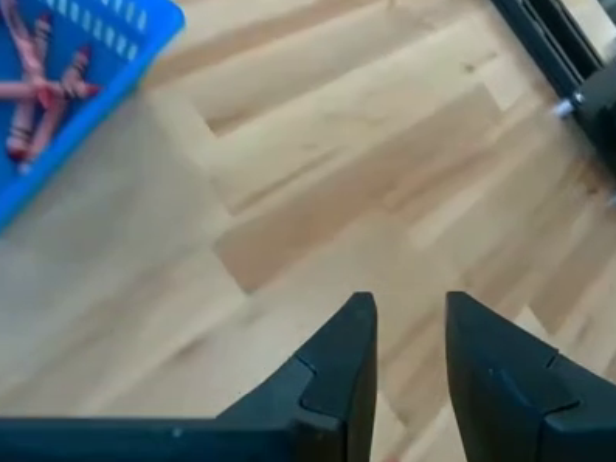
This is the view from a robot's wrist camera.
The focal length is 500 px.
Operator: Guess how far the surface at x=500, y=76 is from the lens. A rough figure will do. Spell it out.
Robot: Four hundred forty-six millimetres
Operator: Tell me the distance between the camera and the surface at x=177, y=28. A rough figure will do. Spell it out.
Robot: Two hundred sixty-five millimetres
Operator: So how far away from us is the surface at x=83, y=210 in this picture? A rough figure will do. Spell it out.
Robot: Two hundred seventy-seven millimetres
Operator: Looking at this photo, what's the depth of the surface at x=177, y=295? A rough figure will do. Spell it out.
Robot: Two hundred eighty-one millimetres
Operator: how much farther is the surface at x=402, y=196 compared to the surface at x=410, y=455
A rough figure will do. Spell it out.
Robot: Fifty-nine millimetres
